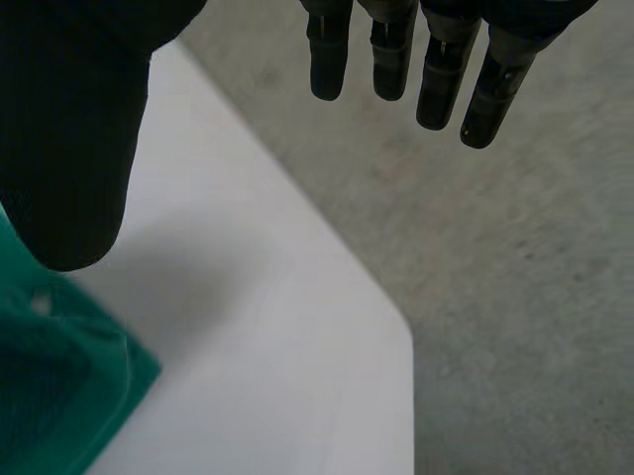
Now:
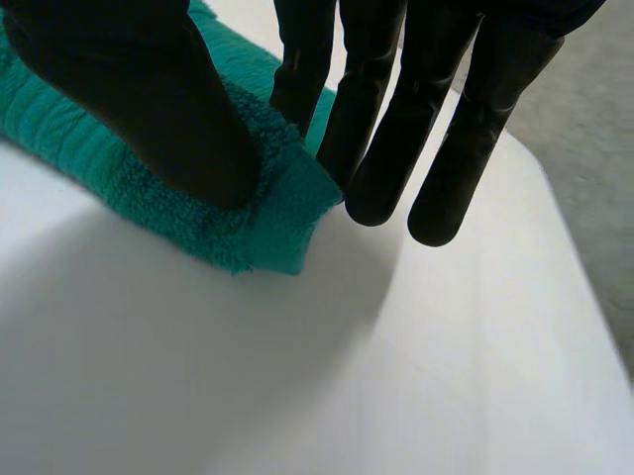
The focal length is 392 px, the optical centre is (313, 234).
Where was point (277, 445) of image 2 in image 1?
out of view
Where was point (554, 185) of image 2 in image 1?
[422, 356]
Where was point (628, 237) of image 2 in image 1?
[474, 414]
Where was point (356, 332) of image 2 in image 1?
out of view
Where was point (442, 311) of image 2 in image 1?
out of view
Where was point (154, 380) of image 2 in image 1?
out of view
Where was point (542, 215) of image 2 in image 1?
[394, 429]
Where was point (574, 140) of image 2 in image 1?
[444, 324]
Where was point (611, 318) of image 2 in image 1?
out of view
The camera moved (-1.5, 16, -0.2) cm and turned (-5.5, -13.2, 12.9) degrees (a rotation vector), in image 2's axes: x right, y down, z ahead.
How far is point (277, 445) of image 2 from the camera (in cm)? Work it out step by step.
In image 1: out of view, so can't triangulate
Depth ≈ 14.0 cm
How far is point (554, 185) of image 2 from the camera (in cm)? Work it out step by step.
In image 1: (422, 356)
Lens distortion: small
Corrected for the turn = (422, 356) rotated by (5.5, 13.2, -12.9) degrees = (547, 286)
Shift in y = 286 - 185 = 101 px
Pixels from centre = 286 - 234 = 52 px
Depth = (focal length * move down - pixels from centre * move ahead) / shift = (392 * 16 - 52 * (-0.2)) / 101 = (6272 - (-10.4)) / 101 = 6282.4 / 101 = 62.2 cm
